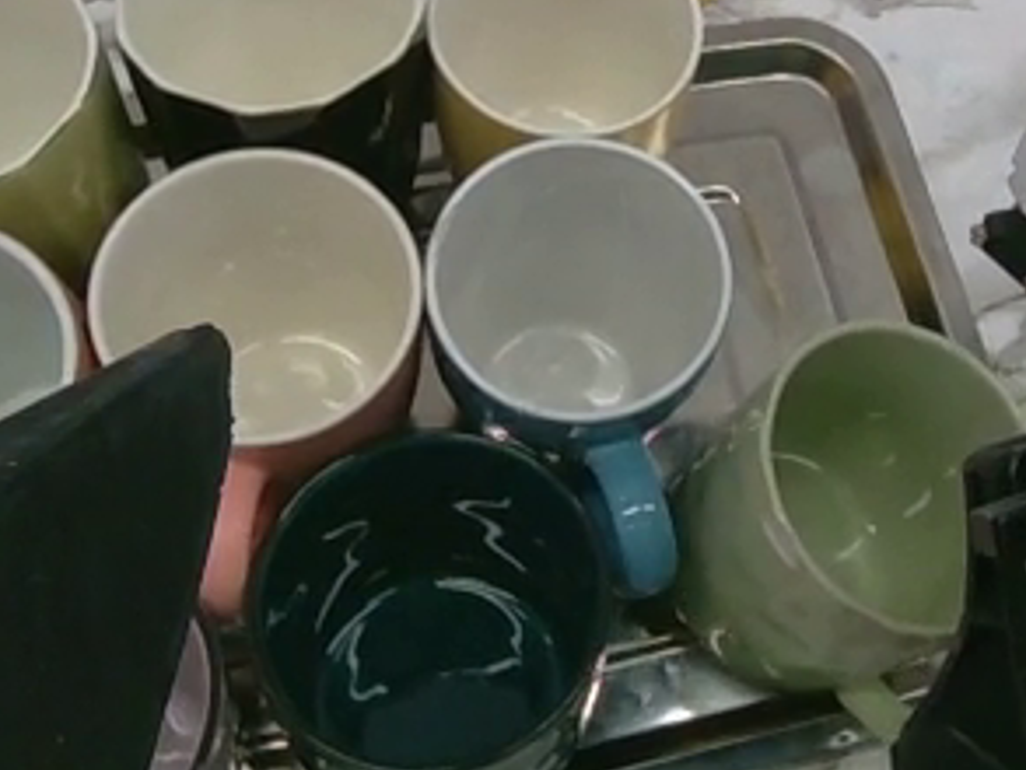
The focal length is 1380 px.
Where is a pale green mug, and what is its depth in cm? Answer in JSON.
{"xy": [765, 533], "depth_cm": 34.5}
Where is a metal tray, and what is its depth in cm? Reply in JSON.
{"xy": [796, 148], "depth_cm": 51.8}
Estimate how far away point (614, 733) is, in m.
0.41
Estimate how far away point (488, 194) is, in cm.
37.3
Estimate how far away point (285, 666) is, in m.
0.34
